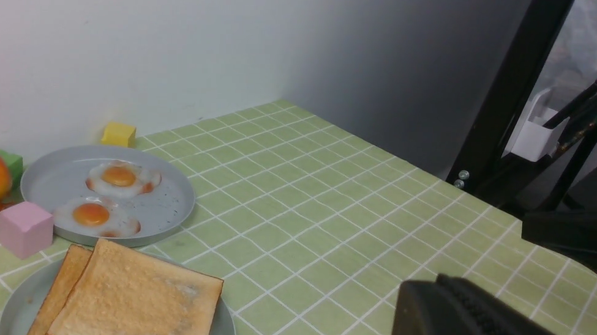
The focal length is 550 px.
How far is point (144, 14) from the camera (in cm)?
69.6
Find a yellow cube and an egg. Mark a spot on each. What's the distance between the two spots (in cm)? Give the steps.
Yellow cube: at (119, 132), depth ~ 74.2 cm
Egg: at (119, 180), depth ~ 69.3 cm
Gap across the image ~ 6.5 cm
Depth gap = 74.2 - 69.3 = 4.9 cm
Straight-line distance = sqrt(gap across the image**2 + depth gap**2) = sqrt(6.5**2 + 4.9**2) = 8.1 cm
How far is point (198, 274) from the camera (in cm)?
50.0
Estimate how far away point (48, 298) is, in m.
0.437
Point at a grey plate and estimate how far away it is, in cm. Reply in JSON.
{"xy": [16, 321], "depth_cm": 46.5}
